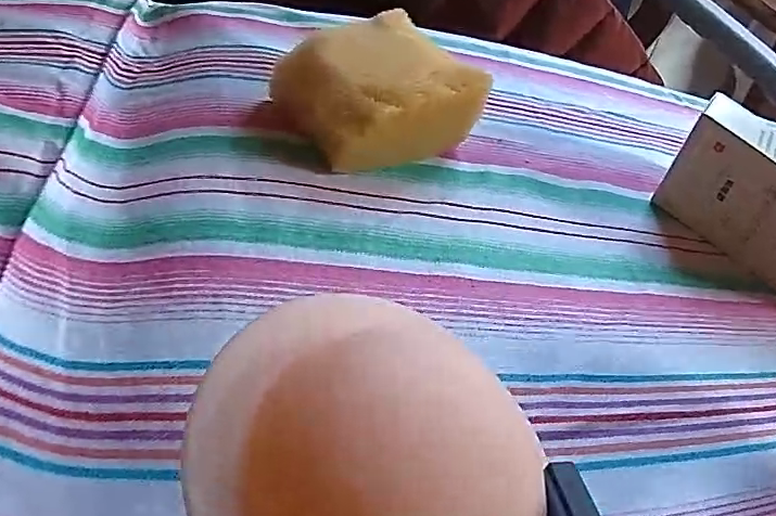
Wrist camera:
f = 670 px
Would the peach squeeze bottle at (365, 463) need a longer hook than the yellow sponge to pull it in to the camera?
no

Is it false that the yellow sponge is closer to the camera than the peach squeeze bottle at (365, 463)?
yes

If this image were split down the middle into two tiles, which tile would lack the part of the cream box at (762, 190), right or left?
left

